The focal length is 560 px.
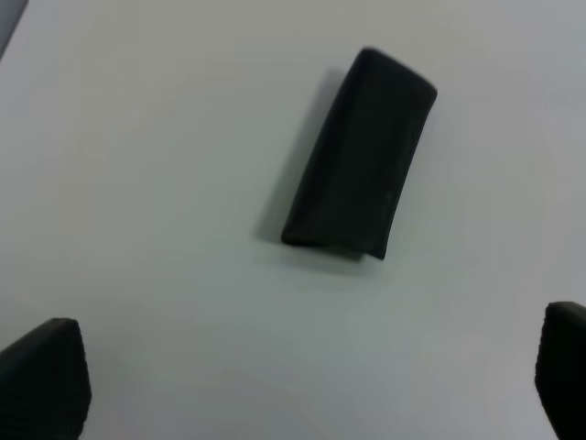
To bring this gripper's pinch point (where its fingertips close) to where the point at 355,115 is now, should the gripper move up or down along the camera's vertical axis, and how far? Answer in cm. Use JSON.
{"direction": "up", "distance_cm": 10.1}

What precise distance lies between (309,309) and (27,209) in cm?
20.9

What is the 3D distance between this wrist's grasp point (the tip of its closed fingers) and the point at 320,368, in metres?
0.240

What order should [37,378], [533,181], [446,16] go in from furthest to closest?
[446,16] → [533,181] → [37,378]

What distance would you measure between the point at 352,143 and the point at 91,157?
0.194 meters

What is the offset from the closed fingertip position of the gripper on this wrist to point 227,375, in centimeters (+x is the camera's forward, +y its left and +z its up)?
(22.7, 4.6, -6.8)

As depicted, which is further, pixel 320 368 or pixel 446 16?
pixel 446 16

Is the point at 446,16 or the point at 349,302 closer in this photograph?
the point at 349,302

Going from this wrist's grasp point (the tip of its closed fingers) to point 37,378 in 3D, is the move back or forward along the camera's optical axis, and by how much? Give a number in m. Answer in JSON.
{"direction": "back", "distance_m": 0.021}

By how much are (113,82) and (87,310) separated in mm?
192

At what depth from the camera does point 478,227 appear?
1.318ft

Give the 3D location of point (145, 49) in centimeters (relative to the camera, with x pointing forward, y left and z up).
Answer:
(47.2, 12.6, 14.4)

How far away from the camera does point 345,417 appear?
338 millimetres

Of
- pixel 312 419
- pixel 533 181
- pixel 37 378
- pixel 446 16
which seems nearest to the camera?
pixel 37 378

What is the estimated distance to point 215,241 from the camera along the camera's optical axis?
15.34 inches

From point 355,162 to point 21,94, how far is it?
10.60 inches

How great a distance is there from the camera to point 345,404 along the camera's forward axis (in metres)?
0.342

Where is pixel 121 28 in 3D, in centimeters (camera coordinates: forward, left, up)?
(48.1, 14.9, 16.4)

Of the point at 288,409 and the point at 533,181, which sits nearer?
the point at 288,409

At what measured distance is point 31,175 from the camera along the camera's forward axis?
0.408 m

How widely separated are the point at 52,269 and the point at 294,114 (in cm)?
21.2

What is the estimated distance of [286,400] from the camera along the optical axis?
1.121 ft

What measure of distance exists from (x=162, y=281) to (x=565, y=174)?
307 millimetres

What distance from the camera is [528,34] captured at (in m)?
0.499

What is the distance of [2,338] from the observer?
35.3 cm

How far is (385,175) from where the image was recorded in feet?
1.262

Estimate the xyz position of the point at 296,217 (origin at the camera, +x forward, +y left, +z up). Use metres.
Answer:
(0.371, 0.000, 0.002)
